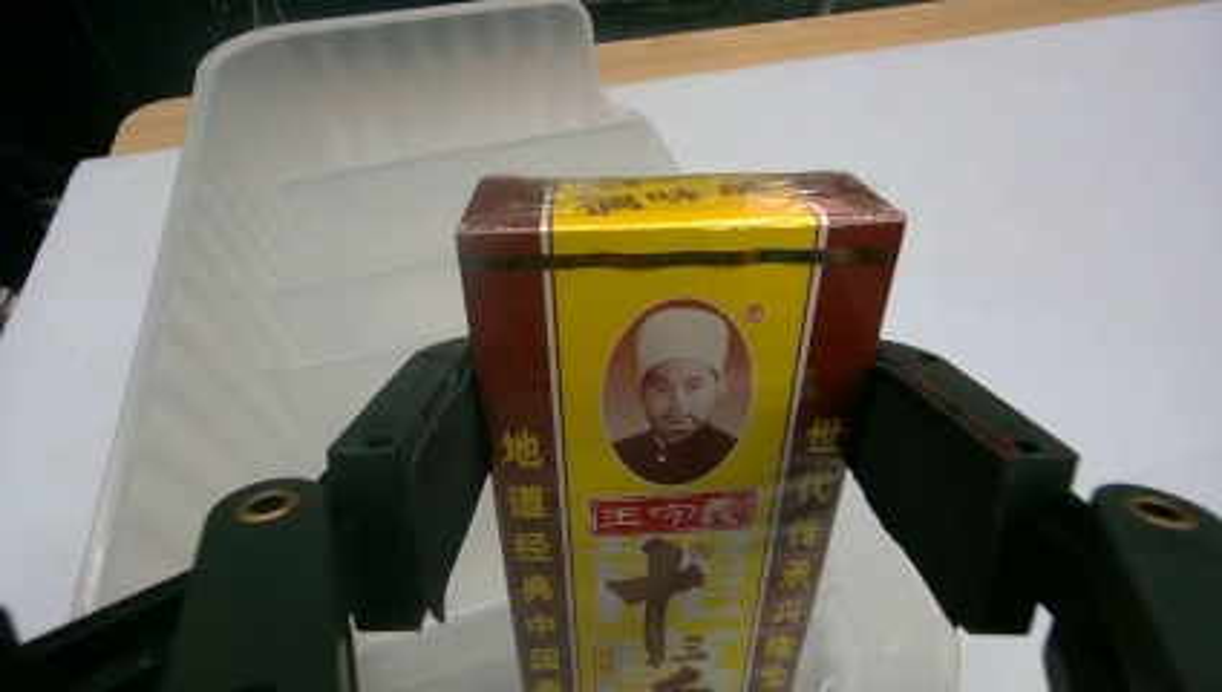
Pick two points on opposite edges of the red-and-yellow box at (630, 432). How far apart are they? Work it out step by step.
True size ≈ 5.2 cm
Endpoints: (488, 432), (848, 432)
Size in the image = 848 − 488 = 360 px
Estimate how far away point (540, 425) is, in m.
0.088
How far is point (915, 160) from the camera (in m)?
0.313
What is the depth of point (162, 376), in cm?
11.8
